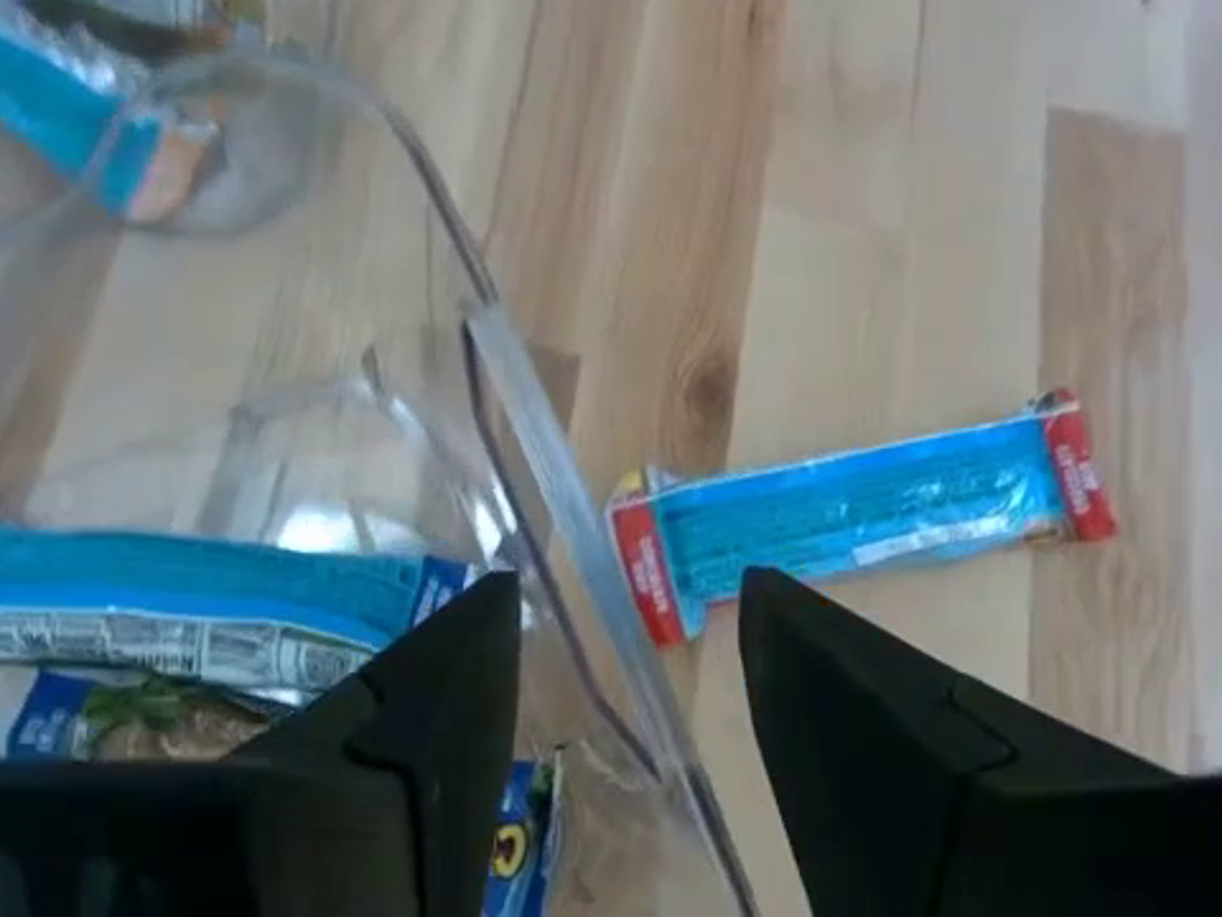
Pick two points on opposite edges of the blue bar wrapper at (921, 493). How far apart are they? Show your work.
Physical size ≈ 12.8 cm
Edge pixels: (625, 567), (1087, 452)
Apparent size = √((1087 − 625)² + (567 − 452)²) = 476 px
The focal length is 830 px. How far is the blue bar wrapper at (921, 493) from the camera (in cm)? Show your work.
Depth = focal length × physical size ÷ apparent size = 830 × 12.8 ÷ 476 = 22.3 cm
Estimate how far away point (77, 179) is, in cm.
22.2
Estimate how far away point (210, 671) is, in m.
0.184
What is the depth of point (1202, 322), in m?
0.247
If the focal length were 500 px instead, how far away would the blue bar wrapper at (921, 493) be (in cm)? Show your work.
Depth = focal length × physical size ÷ apparent size = 500 × 12.8 ÷ 476 = 13.4 cm
